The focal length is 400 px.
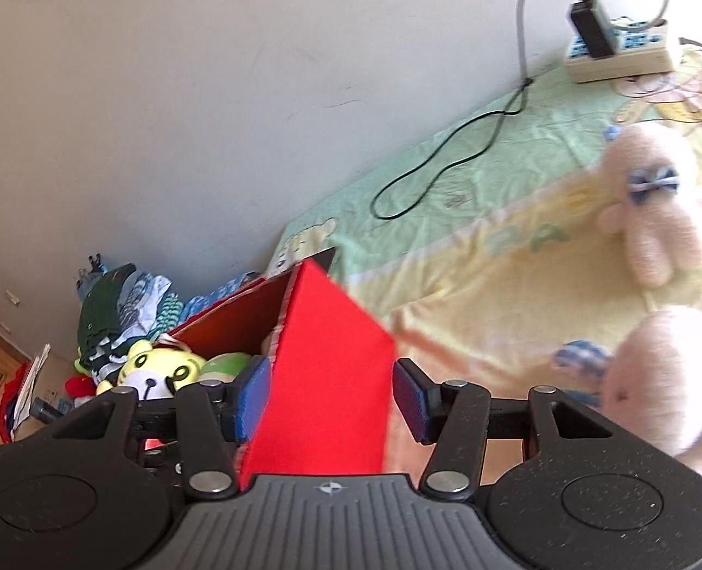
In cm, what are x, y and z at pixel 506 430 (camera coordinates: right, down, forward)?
(3.8, 3.5, 8.9)

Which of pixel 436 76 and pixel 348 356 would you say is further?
pixel 436 76

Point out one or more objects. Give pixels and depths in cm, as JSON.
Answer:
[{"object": "blue bow", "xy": [663, 181], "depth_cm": 21.0}]

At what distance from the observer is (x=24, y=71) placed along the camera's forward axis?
0.56m

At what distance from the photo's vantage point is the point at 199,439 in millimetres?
69

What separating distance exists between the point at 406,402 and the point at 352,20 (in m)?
0.55

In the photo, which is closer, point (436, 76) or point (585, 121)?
point (585, 121)

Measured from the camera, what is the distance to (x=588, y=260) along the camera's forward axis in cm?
28.3

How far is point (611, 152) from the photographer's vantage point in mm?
243

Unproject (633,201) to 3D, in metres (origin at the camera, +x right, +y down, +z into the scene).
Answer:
(0.200, -0.056, 0.231)

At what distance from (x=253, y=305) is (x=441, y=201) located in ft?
0.85

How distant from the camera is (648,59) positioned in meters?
0.31

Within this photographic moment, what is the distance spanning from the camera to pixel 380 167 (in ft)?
2.15

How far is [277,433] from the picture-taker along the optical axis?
233mm

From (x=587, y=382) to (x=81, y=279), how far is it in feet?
4.26

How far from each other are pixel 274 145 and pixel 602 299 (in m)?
0.58

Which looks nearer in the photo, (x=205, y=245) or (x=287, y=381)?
(x=287, y=381)

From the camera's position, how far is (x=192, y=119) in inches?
25.41
